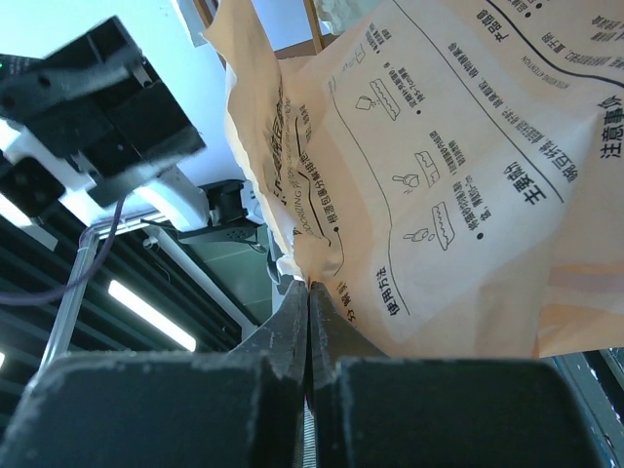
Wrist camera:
Query: Which is closer: pixel (506, 17), pixel (175, 331)? Answer in a sentence.
Result: Of pixel (506, 17) and pixel (175, 331), nearest the camera position is pixel (506, 17).
Query: Work out whether pixel (335, 244) or pixel (366, 71) is the more distant one. Answer in a sentence.
Result: Measured from the camera, the farther of pixel (335, 244) and pixel (366, 71) is pixel (366, 71).
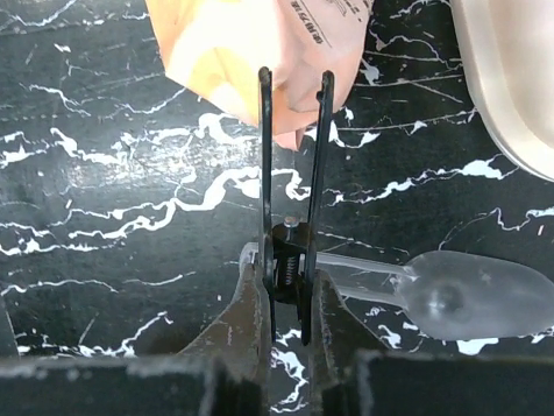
Query: Which is closer: pixel (244, 76), pixel (104, 319)? Answer in a sentence.
Result: Of pixel (244, 76) and pixel (104, 319), nearest the camera position is pixel (244, 76).
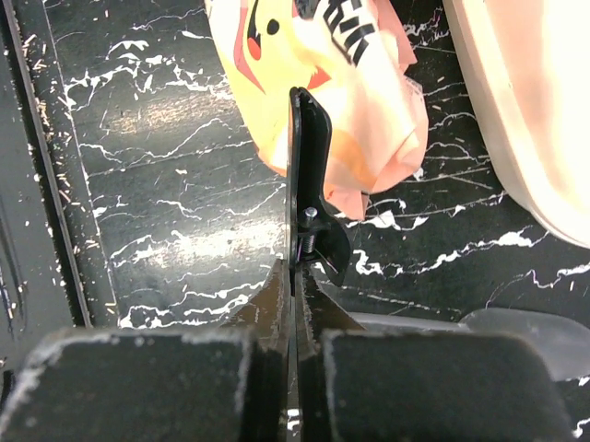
Query: Which is closer: pixel (410, 40), pixel (370, 39)? Answer in a sentence.
Result: Of pixel (410, 40) and pixel (370, 39), nearest the camera position is pixel (370, 39).
